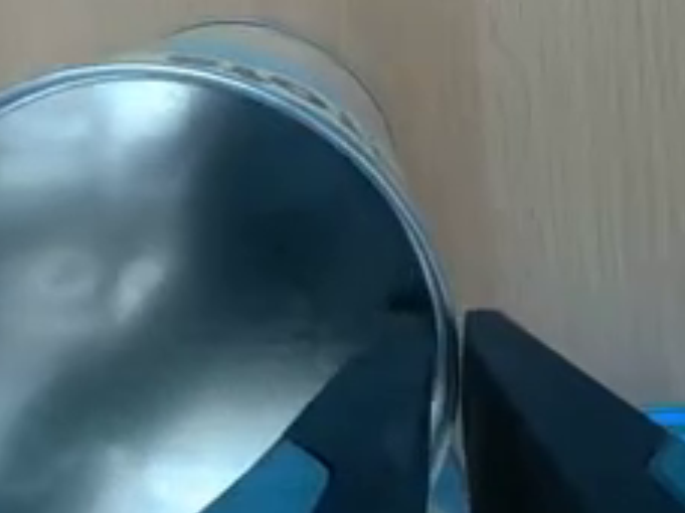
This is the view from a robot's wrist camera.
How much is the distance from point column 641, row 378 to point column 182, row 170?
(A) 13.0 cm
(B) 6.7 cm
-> (A)
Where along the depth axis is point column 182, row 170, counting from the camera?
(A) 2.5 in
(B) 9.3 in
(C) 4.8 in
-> (C)
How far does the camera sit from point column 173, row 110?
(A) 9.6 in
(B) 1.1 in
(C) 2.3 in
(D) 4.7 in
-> (D)
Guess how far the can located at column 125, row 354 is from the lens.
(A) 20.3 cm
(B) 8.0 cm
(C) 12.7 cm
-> (C)
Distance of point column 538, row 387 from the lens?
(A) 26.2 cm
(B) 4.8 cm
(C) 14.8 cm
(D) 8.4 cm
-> (D)
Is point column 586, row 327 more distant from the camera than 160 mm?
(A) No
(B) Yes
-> (B)
